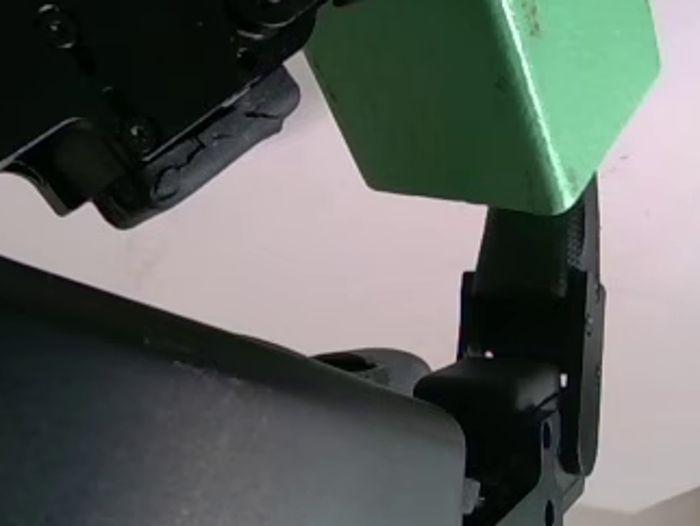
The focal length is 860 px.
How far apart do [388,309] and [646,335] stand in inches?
6.73

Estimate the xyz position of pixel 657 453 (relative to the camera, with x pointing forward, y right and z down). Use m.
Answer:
(0.703, 0.254, 0.157)

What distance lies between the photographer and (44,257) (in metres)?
0.44

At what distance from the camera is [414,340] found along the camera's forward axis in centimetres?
52.8

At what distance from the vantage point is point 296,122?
0.37 m

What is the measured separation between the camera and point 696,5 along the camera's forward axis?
317 millimetres

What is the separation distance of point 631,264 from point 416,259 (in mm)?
121

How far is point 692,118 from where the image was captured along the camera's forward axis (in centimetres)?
37.0

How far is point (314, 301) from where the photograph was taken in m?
0.48

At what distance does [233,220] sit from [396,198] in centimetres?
8.0

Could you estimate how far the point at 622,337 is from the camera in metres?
0.54

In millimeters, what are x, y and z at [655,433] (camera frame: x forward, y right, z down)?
(667, 240, 134)

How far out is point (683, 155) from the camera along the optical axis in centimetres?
39.2

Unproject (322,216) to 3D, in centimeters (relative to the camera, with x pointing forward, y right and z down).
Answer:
(42.0, -1.3, -2.3)

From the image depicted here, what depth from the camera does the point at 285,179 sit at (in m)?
0.40
